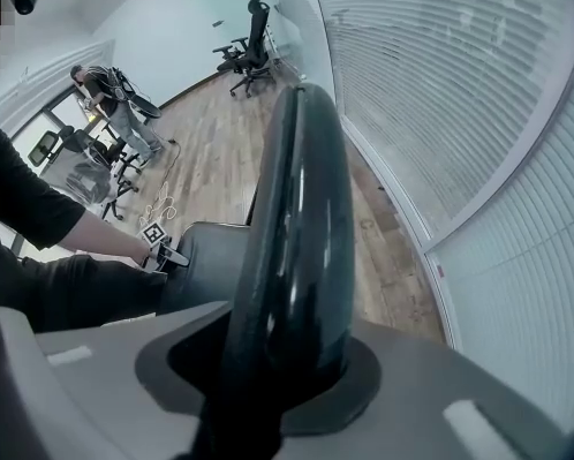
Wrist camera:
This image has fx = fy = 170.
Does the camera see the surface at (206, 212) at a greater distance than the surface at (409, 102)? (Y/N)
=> Y
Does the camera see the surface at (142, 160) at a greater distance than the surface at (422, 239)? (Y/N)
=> Y
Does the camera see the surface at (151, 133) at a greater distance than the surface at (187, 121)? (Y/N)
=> N
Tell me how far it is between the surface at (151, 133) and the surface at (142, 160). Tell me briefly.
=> Roughly 0.454 m in a straight line.
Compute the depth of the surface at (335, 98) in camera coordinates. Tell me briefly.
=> Looks like 1.067 m.
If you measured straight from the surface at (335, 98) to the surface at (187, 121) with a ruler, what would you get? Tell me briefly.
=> I'd say 2.234 m.
